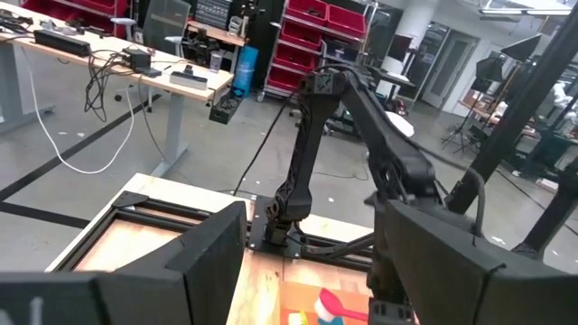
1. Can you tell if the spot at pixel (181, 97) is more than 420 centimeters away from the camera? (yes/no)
no
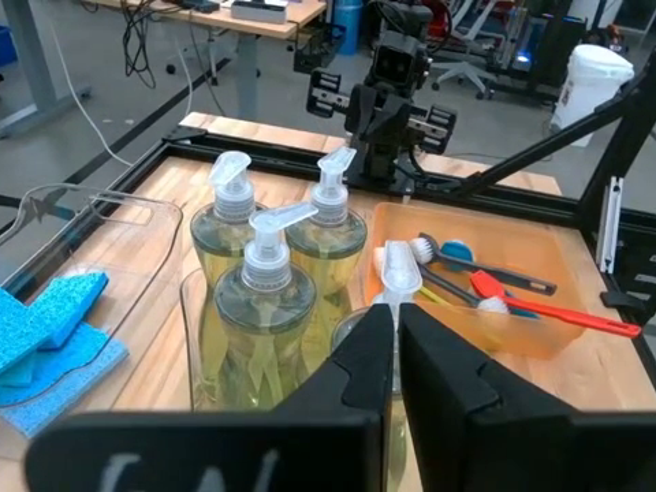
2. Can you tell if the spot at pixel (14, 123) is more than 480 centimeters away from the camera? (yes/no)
no
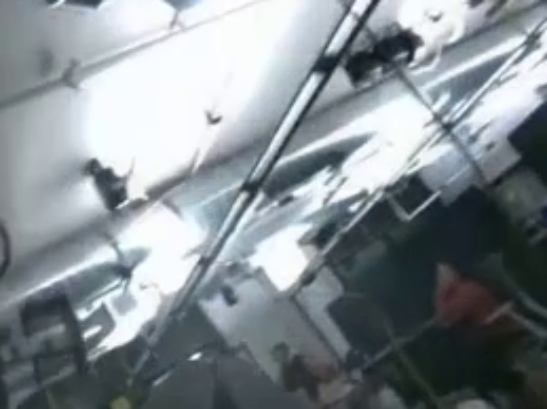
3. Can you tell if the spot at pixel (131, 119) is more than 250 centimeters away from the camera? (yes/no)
yes
